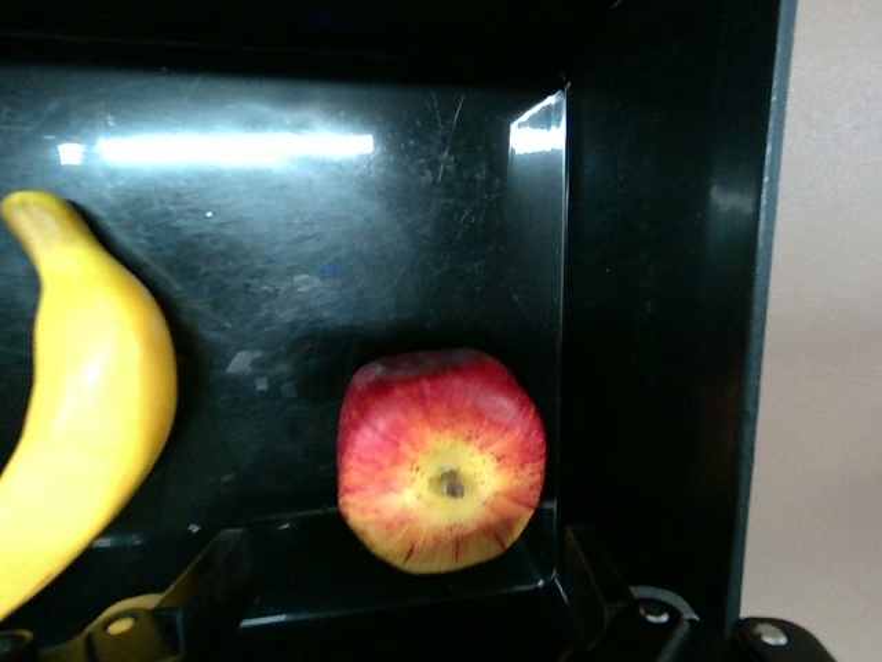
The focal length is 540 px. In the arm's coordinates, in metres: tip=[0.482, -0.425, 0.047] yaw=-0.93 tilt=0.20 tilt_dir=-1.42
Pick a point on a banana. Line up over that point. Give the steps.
Banana: at (83, 414)
Where the gripper would land: (411, 539)
Offset right in the picture ≈ -0.095 m
Offset up in the picture ≈ 0.041 m
Picture right, in the arm's axes = (cos(yaw), sin(yaw)) = (cos(-0.93), sin(-0.93)) = (0.598, -0.802)
Picture up, in the arm's axes = (-sin(yaw), cos(yaw)) = (0.802, 0.598)
Move = offset right × picture right + offset up × picture up = -0.095 × (0.598, -0.802) + 0.041 × (0.802, 0.598) = (-0.024, 0.101) m
Target = tip + move = (0.482, -0.425) + (-0.024, 0.101) = (0.458, -0.324) m
Distance to move = √((-0.024)² + 0.101²) = 0.104 m
Lined up before moving (within 0.02 m)? 0.104 ≥ 0.02, so no
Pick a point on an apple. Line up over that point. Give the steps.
Apple: at (443, 459)
Where the gripper would land: (411, 539)
Offset right in the picture ≈ 0.010 m
Offset up in the picture ≈ 0.028 m
Picture right, in the arm's axes = (cos(yaw), sin(yaw)) = (cos(-0.93), sin(-0.93)) = (0.598, -0.802)
Picture up, in the arm's axes = (-sin(yaw), cos(yaw)) = (0.802, 0.598)
Move = offset right × picture right + offset up × picture up = 0.010 × (0.598, -0.802) + 0.028 × (0.802, 0.598) = (0.028, 0.009) m
Target = tip + move = (0.482, -0.425) + (0.028, 0.009) = (0.510, -0.416) m
Distance to move = √(0.028² + 0.009²) = 0.029 m
Lined up before moving (within 0.02 m)? 0.029 ≥ 0.02, so no
